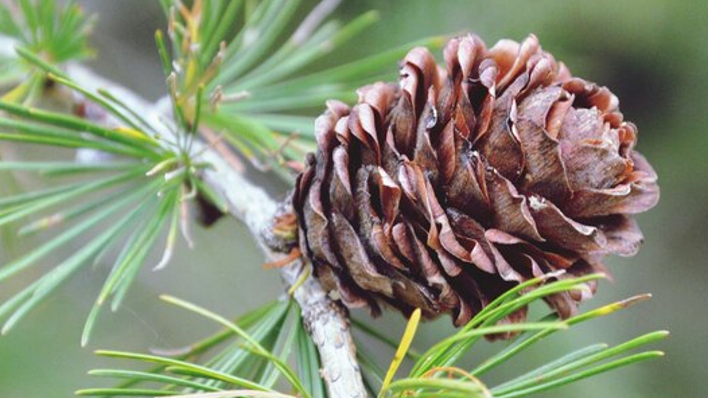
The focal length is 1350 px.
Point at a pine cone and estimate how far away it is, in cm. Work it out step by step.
Location: (469, 183)
Edge pixels: (299, 218), (633, 148)
Span in the image = sqrt((633 - 299)^2 + (218 - 148)^2) = 341 px
True span: about 3.0 cm
Depth = focal length * true span / span in the image = 1350 * 3.0 / 341 = 11.9 cm
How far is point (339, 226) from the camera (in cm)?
12.0
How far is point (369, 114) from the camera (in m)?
0.120
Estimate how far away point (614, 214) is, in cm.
12.1
